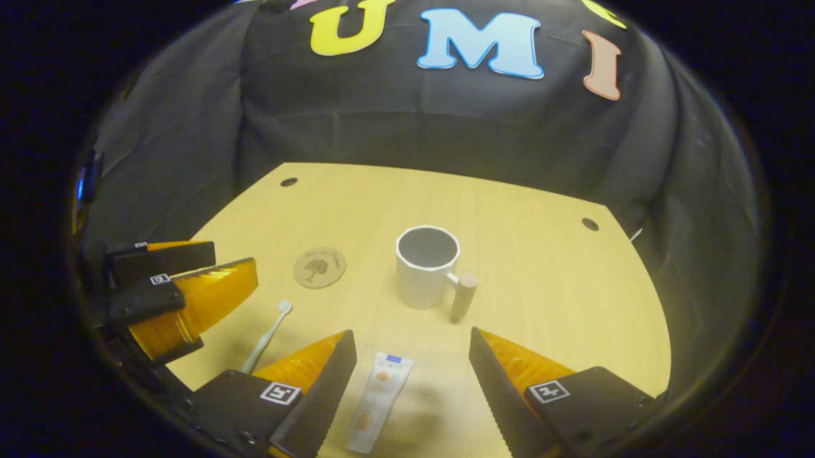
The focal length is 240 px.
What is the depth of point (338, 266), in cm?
36.2
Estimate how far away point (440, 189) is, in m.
0.560
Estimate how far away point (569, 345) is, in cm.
25.2
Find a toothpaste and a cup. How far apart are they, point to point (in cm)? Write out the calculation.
Toothpaste: pixel (390, 371), depth: about 23.5 cm
Cup: pixel (425, 243), depth: about 29.7 cm
Gap in the image plane: about 17.0 cm
Depth gap = 29.7 - 23.5 = 6.2 cm
Straight-line distance = sqrt(gap in the image plane^2 + depth gap^2) = sqrt(17.0^2 + 6.2^2) = 18.1 cm
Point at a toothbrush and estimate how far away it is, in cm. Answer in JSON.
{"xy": [285, 306], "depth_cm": 29.9}
